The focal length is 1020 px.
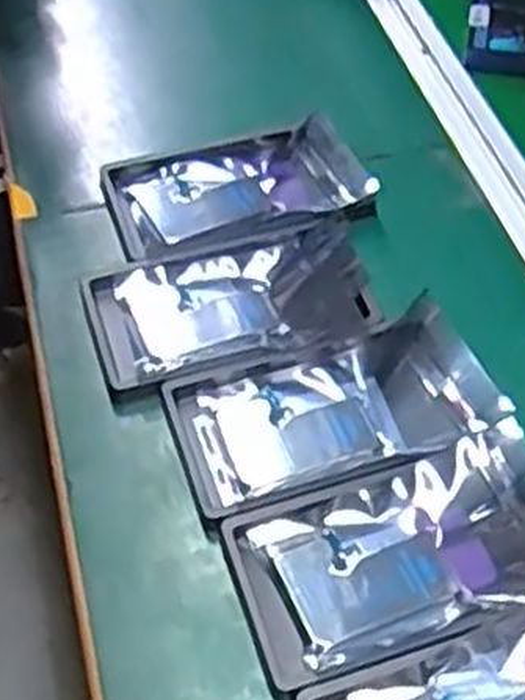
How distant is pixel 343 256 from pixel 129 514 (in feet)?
0.631

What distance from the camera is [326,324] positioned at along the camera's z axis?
22.68 inches

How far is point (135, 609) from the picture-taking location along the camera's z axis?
491 millimetres

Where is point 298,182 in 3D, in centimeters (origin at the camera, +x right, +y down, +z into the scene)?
(2.4, -10.9, 66.6)

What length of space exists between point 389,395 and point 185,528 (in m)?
0.131

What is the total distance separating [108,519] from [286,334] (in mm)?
143

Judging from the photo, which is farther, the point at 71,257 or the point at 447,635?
the point at 71,257

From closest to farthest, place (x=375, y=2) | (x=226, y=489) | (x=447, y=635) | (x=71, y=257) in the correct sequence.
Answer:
1. (x=447, y=635)
2. (x=226, y=489)
3. (x=71, y=257)
4. (x=375, y=2)

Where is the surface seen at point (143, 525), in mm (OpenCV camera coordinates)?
(-59, 89, 515)

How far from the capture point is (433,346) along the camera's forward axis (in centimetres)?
55.3

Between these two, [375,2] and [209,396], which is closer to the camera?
[209,396]

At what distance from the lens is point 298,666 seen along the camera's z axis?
45.5 centimetres

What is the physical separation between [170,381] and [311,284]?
10.0 cm

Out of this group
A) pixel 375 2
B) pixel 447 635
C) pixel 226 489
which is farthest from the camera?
pixel 375 2

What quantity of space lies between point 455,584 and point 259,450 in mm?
125

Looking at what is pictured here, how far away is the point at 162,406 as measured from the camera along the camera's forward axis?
1.830 feet

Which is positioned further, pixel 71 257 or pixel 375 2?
pixel 375 2

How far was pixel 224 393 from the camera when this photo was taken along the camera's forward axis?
1.845 feet

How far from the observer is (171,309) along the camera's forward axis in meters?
0.600

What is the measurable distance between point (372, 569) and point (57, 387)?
7.84 inches

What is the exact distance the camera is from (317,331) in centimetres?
57.5

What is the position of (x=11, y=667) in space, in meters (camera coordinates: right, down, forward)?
(-0.308, 0.393, 1.273)

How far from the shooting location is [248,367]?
0.568 meters
